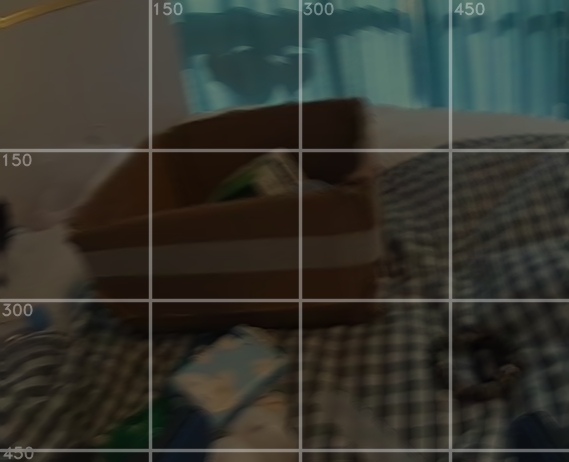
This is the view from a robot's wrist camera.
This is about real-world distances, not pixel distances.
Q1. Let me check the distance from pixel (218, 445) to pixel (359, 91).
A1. Approx. 71.0 inches.

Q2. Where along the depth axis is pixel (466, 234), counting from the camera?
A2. Approx. 15.6 inches.

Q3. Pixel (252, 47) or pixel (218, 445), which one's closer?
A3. Pixel (218, 445).

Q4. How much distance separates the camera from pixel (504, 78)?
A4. Approx. 75.4 inches.

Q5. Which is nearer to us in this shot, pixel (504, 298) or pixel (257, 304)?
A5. Pixel (504, 298).

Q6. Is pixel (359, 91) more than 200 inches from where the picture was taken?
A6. No.

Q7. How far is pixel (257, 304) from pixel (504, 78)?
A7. Approx. 87.0 inches.

